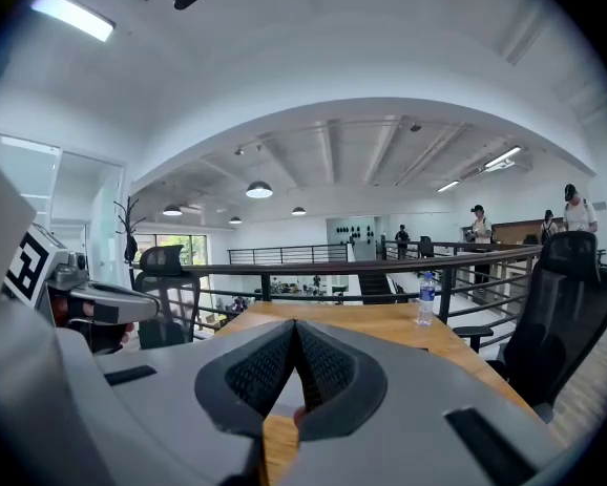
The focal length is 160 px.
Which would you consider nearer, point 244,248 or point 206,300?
point 206,300

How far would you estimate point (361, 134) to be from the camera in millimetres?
3283

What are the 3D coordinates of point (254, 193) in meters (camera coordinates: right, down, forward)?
(-0.941, -0.959, 2.917)

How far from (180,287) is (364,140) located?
14.940ft

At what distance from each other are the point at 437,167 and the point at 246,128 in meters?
5.649

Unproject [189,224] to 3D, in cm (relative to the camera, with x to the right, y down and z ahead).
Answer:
(-411.0, -69.5, 496.5)

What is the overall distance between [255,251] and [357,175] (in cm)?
515.6

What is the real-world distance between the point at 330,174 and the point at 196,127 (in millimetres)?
4638

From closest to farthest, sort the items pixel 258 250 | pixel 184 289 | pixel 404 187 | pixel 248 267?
pixel 184 289, pixel 248 267, pixel 404 187, pixel 258 250

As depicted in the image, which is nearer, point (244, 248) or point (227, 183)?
point (227, 183)

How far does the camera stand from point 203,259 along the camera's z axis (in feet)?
19.740

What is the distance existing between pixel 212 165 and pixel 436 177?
6.843m

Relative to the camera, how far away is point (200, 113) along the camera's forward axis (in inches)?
47.51

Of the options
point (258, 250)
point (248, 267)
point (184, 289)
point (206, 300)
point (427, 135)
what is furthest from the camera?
point (258, 250)

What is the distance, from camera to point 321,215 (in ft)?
19.786

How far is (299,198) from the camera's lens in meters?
6.218

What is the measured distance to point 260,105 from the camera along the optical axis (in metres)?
1.041

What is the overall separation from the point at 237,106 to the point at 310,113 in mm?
668

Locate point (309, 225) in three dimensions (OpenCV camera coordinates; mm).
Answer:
(231, -712, 6269)

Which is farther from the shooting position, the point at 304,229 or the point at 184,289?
the point at 304,229

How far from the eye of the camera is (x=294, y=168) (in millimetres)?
4899

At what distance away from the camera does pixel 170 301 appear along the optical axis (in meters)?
0.669

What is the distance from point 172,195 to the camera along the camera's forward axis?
446.7 cm
